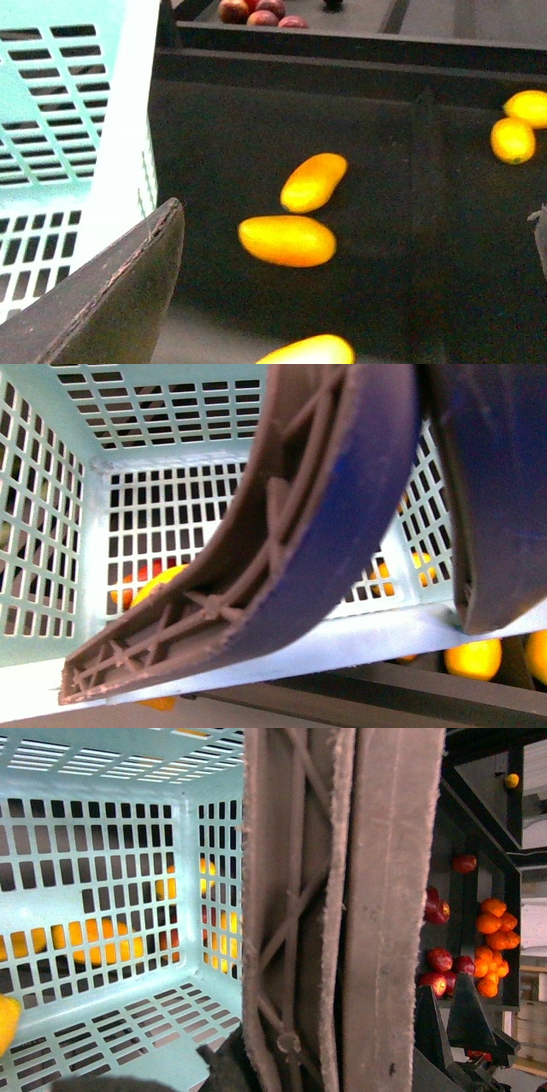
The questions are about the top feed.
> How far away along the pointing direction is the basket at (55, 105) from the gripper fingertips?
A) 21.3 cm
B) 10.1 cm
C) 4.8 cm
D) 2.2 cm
A)
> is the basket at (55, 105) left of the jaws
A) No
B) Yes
B)
